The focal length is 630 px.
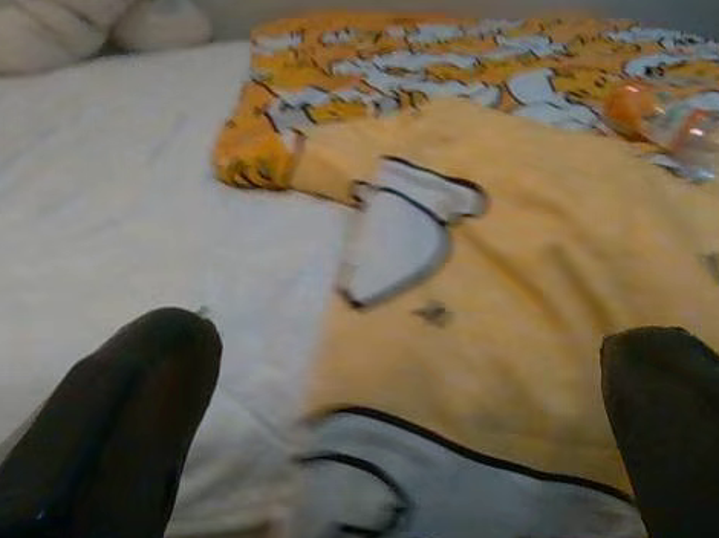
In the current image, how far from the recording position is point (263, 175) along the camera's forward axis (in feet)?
2.035

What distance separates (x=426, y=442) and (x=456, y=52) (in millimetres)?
868

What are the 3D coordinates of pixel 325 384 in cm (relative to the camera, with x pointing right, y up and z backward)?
(-2.2, -7.3, -39.3)

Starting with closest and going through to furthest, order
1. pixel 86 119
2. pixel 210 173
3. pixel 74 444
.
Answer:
pixel 74 444 → pixel 210 173 → pixel 86 119

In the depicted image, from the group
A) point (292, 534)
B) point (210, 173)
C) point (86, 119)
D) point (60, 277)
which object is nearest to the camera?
point (292, 534)

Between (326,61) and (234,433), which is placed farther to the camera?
(326,61)

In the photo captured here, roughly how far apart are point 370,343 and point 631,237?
0.185m

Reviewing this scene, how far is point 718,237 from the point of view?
1.365 ft

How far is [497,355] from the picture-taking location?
0.396 metres

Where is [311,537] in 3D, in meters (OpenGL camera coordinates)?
(-0.030, -0.167, -0.381)

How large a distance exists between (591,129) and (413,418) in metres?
0.440

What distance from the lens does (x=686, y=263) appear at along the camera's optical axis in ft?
1.316

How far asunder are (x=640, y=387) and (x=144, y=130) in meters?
0.820

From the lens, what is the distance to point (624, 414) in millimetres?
96

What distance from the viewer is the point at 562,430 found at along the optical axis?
0.389m

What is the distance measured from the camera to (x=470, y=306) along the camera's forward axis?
414 millimetres

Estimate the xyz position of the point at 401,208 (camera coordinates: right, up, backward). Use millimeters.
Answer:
(32, 46, -481)

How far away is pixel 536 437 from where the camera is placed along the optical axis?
1.273 ft

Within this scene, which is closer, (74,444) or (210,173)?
(74,444)

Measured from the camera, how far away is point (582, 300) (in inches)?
16.03

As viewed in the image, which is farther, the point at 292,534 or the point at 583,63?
the point at 583,63

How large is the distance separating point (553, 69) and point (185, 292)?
2.251ft

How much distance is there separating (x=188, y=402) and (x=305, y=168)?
20.05 inches
